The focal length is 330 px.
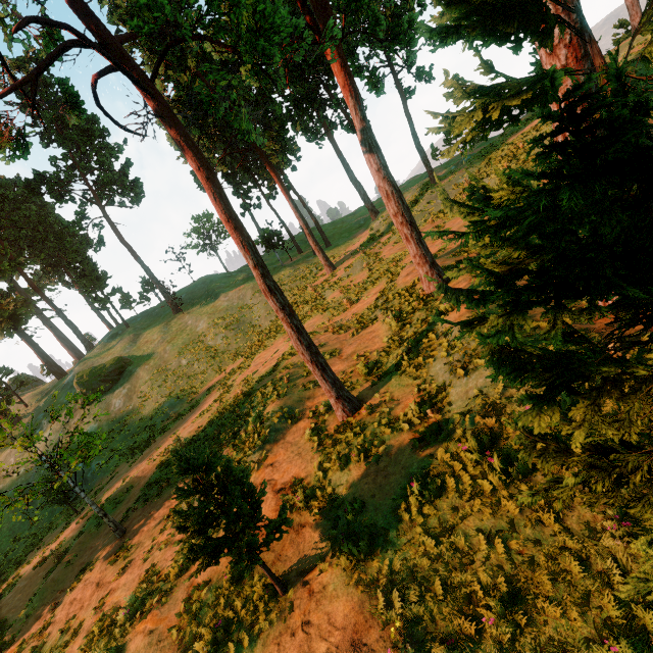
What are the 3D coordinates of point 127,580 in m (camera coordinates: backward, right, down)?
(-11.70, -7.15, 9.08)

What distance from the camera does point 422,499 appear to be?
6.14m

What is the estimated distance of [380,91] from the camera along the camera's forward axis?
51.4 ft

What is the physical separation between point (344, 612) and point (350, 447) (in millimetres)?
3632

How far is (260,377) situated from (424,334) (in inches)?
438

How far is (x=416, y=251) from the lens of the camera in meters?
13.1

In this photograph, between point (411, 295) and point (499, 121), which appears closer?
point (499, 121)

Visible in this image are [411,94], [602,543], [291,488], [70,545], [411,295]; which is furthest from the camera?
[411,94]

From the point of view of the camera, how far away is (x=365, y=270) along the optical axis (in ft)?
82.9

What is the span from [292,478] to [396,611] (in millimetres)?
5038

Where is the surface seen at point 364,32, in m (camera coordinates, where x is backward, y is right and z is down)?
(-14.54, 1.70, -13.11)

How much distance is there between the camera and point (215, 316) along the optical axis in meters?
38.6

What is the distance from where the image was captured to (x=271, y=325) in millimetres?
29234

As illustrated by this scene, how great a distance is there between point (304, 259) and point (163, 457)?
93.8ft

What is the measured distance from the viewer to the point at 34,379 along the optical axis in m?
63.0

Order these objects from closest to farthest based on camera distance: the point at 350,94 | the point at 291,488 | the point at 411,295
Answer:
1. the point at 291,488
2. the point at 350,94
3. the point at 411,295

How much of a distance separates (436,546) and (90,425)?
37603 mm

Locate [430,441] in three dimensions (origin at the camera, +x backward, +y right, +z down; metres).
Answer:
(-7.20, 2.28, 2.53)

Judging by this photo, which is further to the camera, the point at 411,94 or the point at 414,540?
the point at 411,94

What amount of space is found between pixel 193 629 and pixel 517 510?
7.04 meters

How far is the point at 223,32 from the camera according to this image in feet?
25.6

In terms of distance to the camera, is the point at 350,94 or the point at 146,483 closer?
the point at 350,94

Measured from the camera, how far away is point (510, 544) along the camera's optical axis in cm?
482
